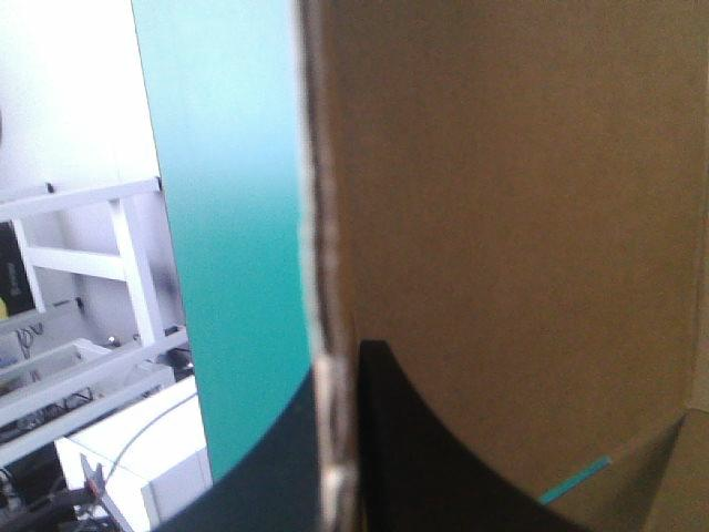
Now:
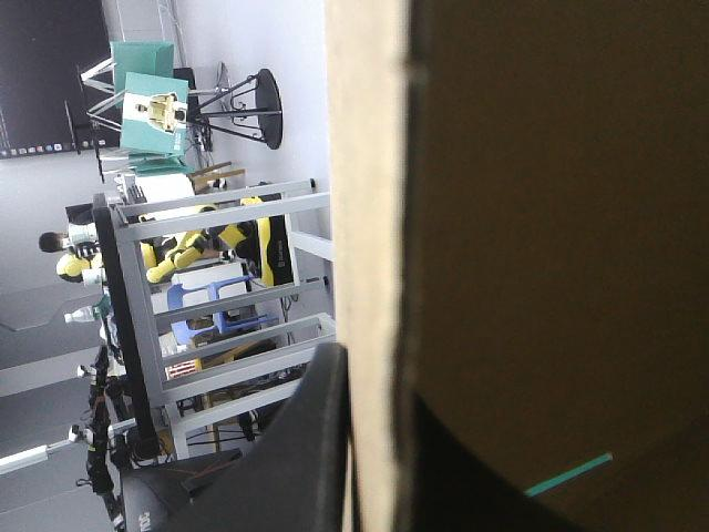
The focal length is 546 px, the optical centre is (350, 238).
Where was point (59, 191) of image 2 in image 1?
out of view
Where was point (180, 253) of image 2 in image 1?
out of view
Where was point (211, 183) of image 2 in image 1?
out of view
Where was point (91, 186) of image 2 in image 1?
out of view
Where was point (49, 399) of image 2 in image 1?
out of view
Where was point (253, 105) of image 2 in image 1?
out of view
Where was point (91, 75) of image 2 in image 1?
out of view
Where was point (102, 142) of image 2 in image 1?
out of view
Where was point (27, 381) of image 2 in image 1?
out of view
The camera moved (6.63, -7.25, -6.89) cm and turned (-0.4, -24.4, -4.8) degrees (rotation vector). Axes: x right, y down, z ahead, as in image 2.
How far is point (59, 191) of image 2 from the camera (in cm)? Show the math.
Same point in image 1: out of view, so can't triangulate
Depth ≈ 435.1 cm
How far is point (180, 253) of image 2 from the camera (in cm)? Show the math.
Same point in image 1: out of view, so can't triangulate
Depth ≈ 319.5 cm
